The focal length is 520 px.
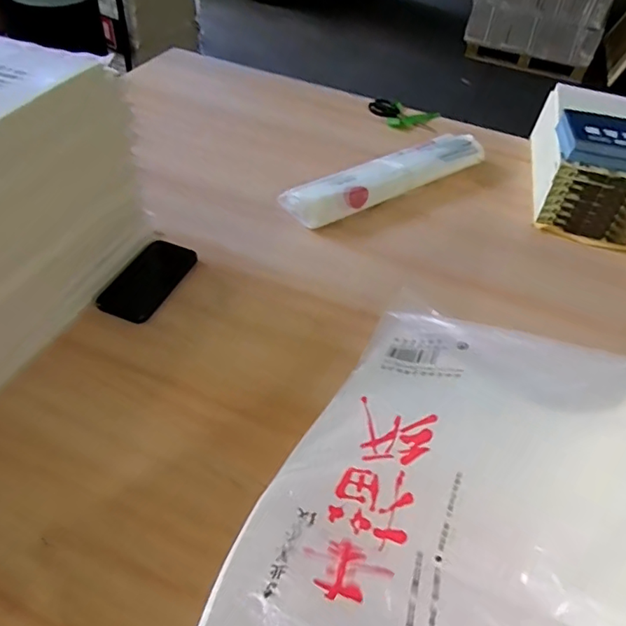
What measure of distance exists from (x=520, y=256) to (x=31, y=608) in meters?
0.785

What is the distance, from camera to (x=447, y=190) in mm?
951

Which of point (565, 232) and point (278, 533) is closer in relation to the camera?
point (278, 533)

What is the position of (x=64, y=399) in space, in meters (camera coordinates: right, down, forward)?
(-0.270, 0.094, 0.568)

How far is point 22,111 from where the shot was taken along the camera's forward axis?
1.634 feet

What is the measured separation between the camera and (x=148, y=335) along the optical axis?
0.660 metres

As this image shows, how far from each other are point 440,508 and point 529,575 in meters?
0.079

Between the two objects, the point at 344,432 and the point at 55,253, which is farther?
the point at 55,253

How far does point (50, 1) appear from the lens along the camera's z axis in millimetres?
1422

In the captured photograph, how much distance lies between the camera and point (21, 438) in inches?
20.66

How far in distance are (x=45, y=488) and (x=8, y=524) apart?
4.1 centimetres

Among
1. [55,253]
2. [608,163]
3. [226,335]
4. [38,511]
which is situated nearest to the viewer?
[38,511]

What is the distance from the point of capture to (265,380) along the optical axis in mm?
628

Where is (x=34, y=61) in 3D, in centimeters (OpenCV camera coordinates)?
(-33.5, -30.2, 62.9)

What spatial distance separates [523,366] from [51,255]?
1.758 feet

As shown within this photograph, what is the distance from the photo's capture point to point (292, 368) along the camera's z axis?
0.636 m

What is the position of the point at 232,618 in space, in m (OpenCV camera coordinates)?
(-0.051, 0.196, 0.336)

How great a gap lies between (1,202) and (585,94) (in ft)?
3.469

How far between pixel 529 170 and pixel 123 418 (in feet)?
2.855

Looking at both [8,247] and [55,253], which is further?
[55,253]

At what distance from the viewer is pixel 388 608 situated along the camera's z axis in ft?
1.152

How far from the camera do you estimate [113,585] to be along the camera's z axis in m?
0.449

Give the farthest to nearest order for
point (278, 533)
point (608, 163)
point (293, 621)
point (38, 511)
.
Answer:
point (608, 163) > point (38, 511) > point (278, 533) > point (293, 621)
